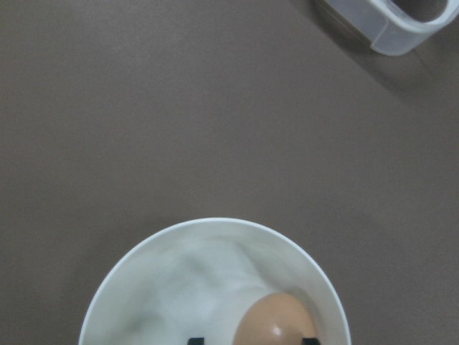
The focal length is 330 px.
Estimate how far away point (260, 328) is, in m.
0.163
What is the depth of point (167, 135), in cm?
20.3
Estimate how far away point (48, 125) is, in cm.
19.8
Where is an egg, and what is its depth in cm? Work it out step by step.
Location: (277, 320)
Edge pixels: (242, 318), (312, 318)
Size in pixels = 312 − 242 = 70 px
Actual size ≈ 3.6 cm
Distance from the camera = focal length × actual size / size in pixels = 330 × 3.6 / 70 = 17.0 cm
